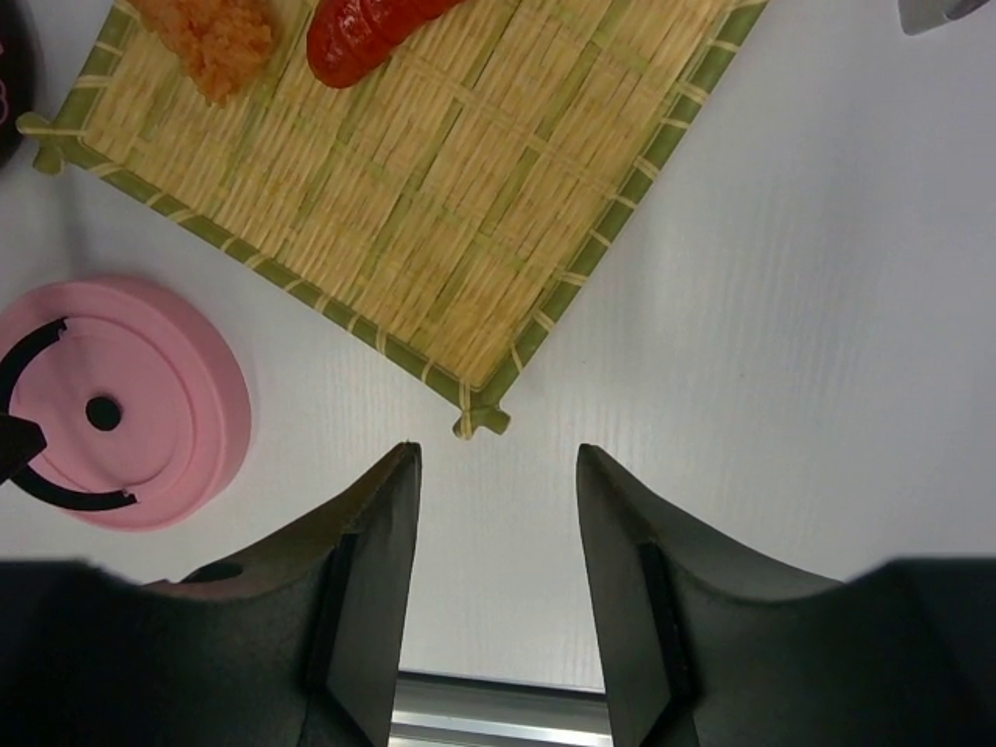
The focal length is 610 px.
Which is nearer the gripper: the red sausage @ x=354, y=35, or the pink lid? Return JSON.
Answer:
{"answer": "red sausage"}
